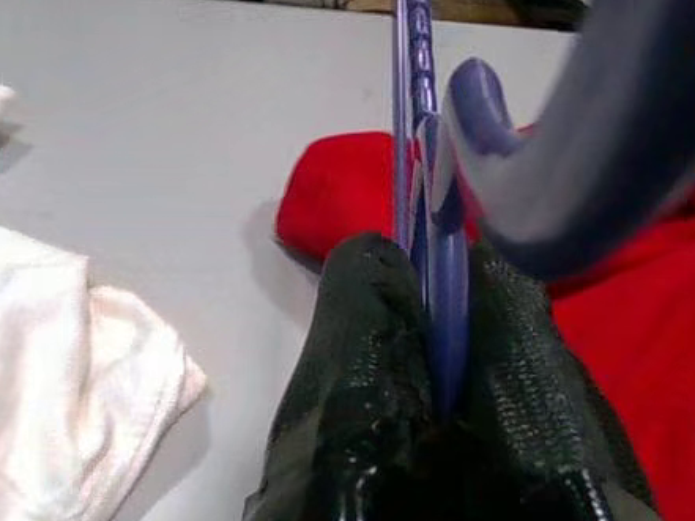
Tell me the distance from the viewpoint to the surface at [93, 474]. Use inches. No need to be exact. 8 inches
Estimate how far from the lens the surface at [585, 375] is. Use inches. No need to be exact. 3 inches
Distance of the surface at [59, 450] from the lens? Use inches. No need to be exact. 8 inches
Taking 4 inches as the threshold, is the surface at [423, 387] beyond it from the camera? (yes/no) No
